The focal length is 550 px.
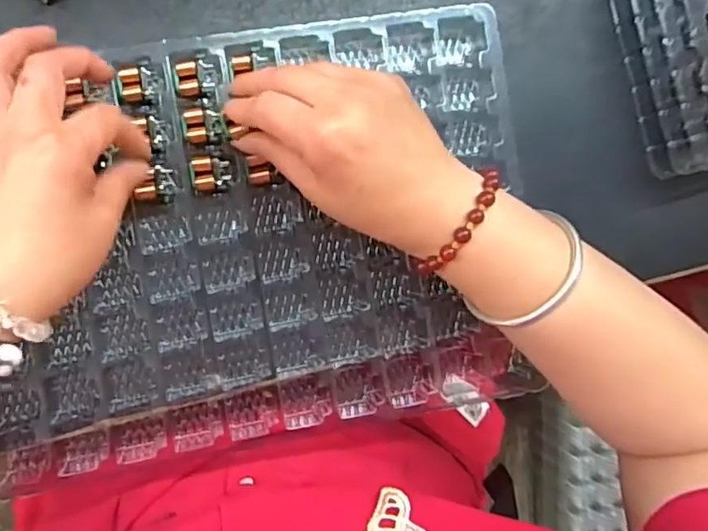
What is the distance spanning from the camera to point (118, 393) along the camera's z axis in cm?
30.9

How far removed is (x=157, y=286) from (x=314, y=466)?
0.15 metres

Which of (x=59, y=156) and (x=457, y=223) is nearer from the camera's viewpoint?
(x=59, y=156)

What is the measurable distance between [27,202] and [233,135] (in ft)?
0.38

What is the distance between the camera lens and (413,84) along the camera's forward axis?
0.35 meters

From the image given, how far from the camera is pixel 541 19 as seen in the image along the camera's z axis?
37.2 cm

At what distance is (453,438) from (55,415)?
12.69 inches

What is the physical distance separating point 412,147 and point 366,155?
2.6 cm

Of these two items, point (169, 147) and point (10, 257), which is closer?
point (10, 257)

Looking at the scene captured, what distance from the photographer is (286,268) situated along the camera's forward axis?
332 mm

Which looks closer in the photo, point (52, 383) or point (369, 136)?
point (369, 136)

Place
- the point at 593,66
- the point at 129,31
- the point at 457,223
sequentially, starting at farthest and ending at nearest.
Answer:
the point at 593,66 > the point at 129,31 > the point at 457,223

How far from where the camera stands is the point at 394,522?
25.0 centimetres

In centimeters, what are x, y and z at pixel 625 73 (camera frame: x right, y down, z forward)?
(17.5, -12.8, 39.1)

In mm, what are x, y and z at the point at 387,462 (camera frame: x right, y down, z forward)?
(19, 130, 379)

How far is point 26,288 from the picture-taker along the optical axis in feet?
0.70

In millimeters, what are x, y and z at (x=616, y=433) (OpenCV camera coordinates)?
(126, 82, 301)

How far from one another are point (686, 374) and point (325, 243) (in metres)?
0.19

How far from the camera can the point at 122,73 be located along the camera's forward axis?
29.1 centimetres

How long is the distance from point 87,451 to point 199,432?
65 millimetres

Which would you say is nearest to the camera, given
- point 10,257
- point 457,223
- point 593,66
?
point 10,257

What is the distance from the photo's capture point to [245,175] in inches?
12.29

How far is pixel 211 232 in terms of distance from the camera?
320mm
